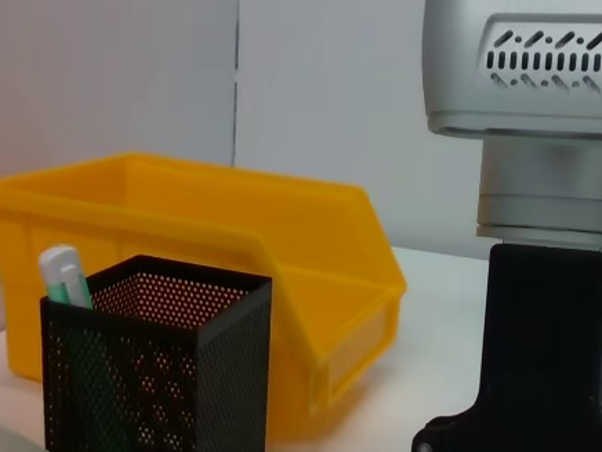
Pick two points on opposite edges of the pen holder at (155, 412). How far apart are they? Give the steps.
Real size ≈ 9.8 cm
Opposite edges: (43, 400), (267, 400)
Size in the image = 267 - 43 = 224 px
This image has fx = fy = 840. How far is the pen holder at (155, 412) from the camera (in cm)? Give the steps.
Depth = focal length · real size / size in the image = 840 · 9.8 / 224 = 36.8 cm
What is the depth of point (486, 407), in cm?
25.1
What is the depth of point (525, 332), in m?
0.24
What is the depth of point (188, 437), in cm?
33.5
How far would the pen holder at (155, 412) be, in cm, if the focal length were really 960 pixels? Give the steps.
Depth = focal length · real size / size in the image = 960 · 9.8 / 224 = 42.0 cm
